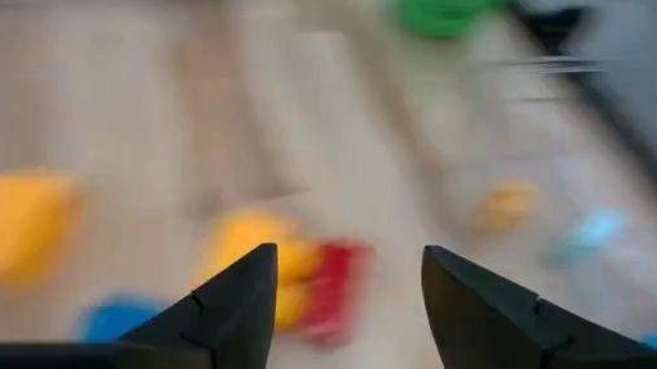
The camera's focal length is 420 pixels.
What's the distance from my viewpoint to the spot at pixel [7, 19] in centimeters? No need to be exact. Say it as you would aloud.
thirty-seven centimetres
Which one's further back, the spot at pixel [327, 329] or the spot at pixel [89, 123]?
the spot at pixel [89, 123]
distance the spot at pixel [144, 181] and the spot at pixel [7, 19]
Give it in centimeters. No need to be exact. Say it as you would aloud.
twenty-three centimetres
